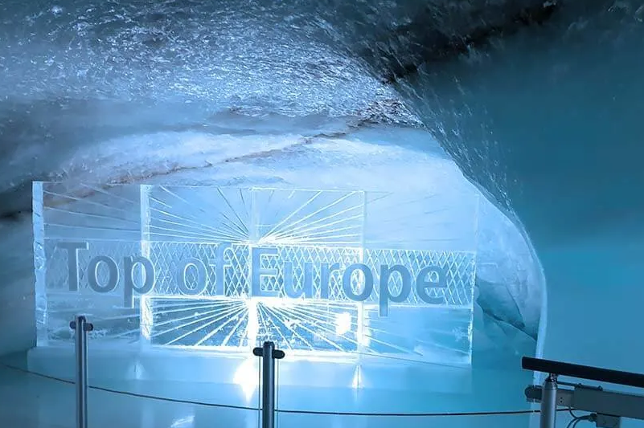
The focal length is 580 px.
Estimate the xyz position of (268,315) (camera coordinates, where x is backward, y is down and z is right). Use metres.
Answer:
(-4.02, 0.70, -0.37)

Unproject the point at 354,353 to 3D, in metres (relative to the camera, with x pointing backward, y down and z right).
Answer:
(-4.00, 0.97, 0.23)

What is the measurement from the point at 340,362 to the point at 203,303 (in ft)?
3.38

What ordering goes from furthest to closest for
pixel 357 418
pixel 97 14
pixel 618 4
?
pixel 357 418
pixel 97 14
pixel 618 4

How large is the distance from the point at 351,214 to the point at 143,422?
180 centimetres

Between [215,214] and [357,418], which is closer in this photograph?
[357,418]

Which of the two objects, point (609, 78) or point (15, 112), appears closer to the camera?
point (609, 78)

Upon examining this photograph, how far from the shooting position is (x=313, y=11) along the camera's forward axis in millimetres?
2013

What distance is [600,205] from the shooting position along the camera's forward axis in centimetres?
220

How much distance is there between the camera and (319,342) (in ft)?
13.2

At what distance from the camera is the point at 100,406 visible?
10.6ft

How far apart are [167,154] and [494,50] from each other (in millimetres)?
2511

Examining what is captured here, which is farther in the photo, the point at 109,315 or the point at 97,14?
the point at 109,315

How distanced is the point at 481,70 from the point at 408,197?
1.90m

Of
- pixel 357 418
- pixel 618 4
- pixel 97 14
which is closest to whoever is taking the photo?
pixel 618 4

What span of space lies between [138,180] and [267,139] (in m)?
1.05

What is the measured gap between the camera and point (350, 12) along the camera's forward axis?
6.50ft

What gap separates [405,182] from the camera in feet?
12.8

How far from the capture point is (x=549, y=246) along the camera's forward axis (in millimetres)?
2469

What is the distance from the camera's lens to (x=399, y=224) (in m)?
3.89

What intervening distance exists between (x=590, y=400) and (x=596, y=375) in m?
0.09

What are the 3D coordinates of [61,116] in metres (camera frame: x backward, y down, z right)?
(-3.38, -0.57, -1.52)

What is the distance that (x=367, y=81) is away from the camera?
2699 millimetres
